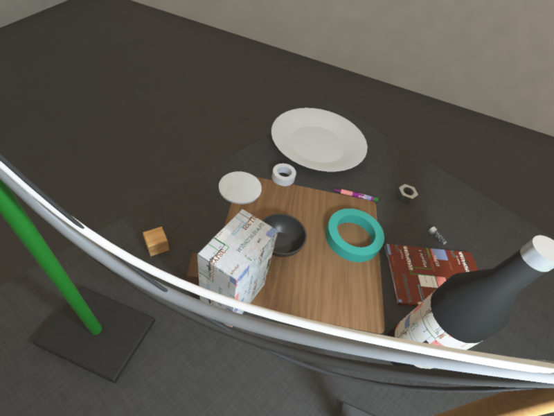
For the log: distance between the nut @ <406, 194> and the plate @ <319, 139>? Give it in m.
~0.251 meters.
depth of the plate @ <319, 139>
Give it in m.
~0.855 meters.
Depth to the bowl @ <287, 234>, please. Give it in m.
~0.650 meters.
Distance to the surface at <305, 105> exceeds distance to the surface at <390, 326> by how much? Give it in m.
~2.078 meters.
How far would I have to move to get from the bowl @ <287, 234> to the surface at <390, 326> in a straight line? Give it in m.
~0.239 meters.
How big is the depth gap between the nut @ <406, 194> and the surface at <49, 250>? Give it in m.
~0.421 meters.
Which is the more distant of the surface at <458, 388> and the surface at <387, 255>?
The surface at <387, 255>.
